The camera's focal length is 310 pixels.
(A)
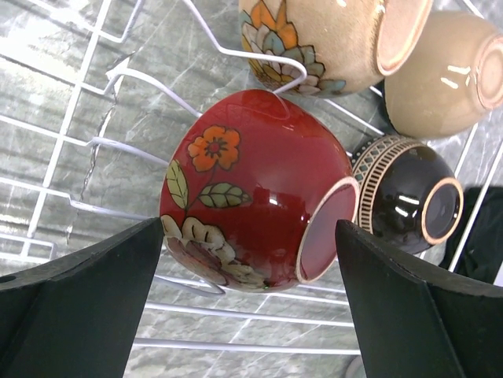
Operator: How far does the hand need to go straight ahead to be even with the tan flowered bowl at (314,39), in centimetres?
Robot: Estimated 6.2 centimetres.
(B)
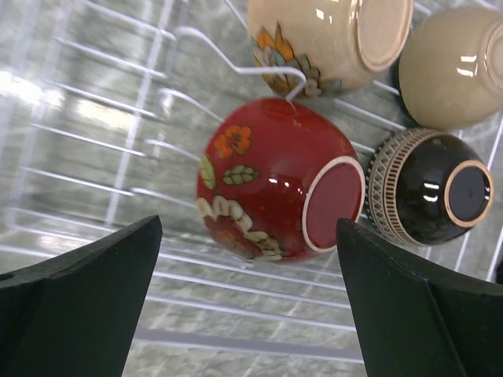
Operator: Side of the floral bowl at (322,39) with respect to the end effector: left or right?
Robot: Should be right.
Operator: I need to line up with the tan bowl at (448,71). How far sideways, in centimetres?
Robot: Just about 15.8 centimetres to the right.
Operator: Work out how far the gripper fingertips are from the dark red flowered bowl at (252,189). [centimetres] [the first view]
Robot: 2.6 centimetres.
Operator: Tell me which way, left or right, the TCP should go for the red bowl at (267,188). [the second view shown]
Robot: Hmm, right.
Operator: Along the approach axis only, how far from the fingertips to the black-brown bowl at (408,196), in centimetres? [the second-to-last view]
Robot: The black-brown bowl at (408,196) is 6.0 centimetres ahead.
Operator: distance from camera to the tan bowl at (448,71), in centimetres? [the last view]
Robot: It's about 24.7 centimetres away.
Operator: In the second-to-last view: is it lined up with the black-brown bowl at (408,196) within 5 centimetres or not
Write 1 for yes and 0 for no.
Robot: 0
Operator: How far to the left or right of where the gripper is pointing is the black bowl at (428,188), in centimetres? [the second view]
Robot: 13.8 centimetres to the right.
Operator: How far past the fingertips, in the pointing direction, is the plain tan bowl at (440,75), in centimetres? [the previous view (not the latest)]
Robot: Estimated 13.3 centimetres.
